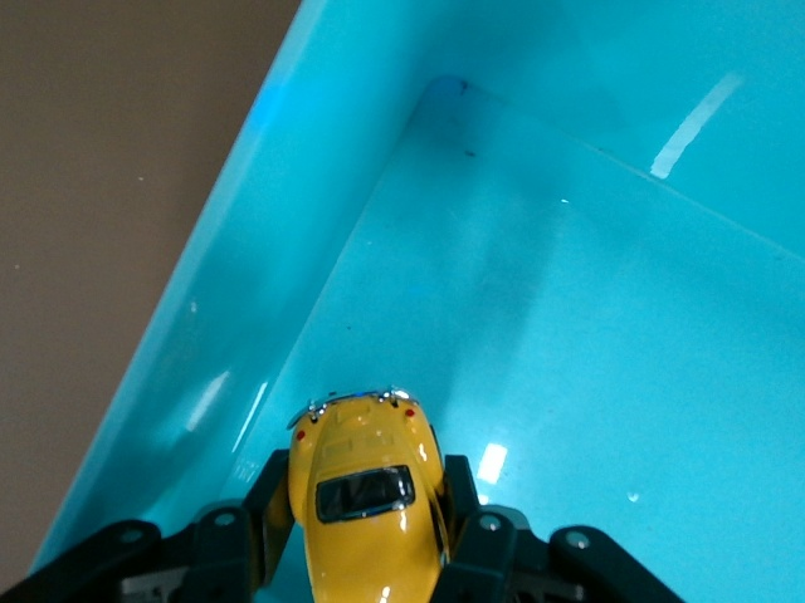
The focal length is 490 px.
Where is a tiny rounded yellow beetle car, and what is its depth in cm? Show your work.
Location: (365, 465)
Edge pixels: (291, 501), (442, 494)
Apparent span = √((442 - 291)² + (501 - 494)²) = 151 px
Real span ≈ 4.0 cm
Distance from the camera = focal length · real span / apparent span = 490 · 4.0 / 151 = 13.0 cm
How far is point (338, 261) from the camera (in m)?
0.197
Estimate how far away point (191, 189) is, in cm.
19.8
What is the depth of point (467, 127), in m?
0.192
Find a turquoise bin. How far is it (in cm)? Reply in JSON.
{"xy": [521, 212], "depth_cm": 19.3}
